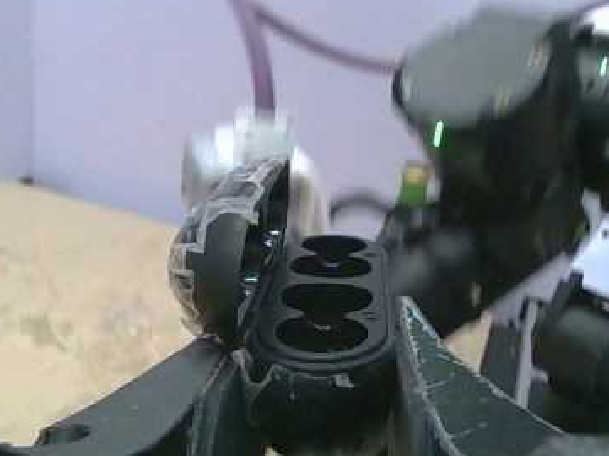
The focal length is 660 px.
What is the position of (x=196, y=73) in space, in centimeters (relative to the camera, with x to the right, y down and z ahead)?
(-13.9, -20.1, 86.3)

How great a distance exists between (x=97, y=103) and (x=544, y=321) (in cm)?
69.9

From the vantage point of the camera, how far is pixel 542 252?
0.906ft

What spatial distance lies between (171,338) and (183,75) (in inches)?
15.24

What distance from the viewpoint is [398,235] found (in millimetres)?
291

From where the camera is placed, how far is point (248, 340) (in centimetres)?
11.3

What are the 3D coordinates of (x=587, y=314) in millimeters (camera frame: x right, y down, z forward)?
(202, 62, 453)

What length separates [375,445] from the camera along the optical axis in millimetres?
113

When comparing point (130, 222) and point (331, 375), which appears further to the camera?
point (130, 222)

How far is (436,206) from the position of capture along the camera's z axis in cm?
28.9

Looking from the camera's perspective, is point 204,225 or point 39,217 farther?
point 39,217

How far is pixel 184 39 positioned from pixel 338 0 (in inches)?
8.47

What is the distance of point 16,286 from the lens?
0.690 metres

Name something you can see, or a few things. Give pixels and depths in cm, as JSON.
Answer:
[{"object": "black case", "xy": [321, 323], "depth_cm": 12.0}]

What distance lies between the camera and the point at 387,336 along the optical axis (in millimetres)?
113

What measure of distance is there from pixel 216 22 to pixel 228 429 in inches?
31.53

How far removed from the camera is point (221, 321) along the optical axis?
0.353ft

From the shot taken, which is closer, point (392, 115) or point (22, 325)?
point (22, 325)
